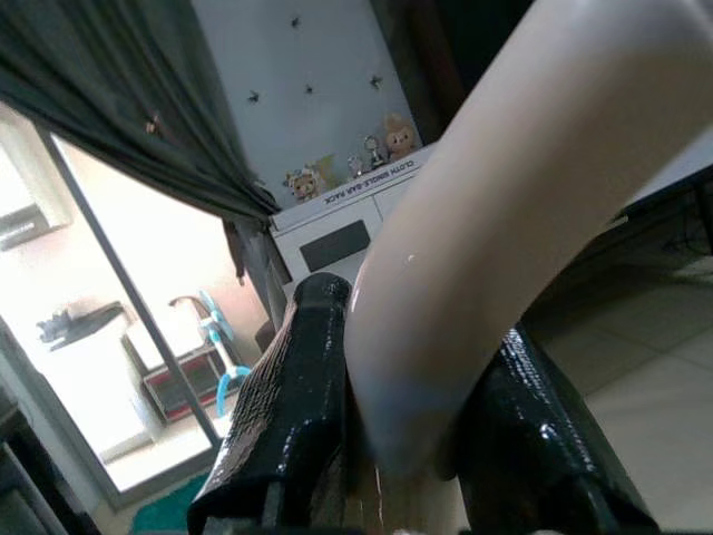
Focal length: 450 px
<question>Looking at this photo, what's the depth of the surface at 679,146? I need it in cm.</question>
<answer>roughly 7.3 centimetres</answer>
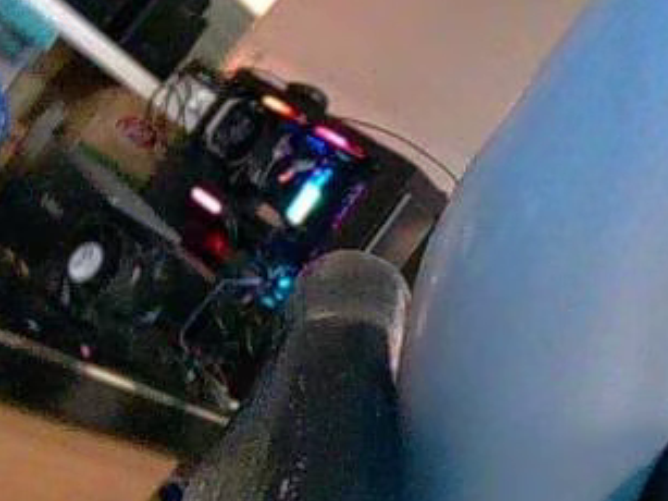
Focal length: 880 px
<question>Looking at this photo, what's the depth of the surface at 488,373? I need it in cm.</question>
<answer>roughly 6.2 centimetres</answer>
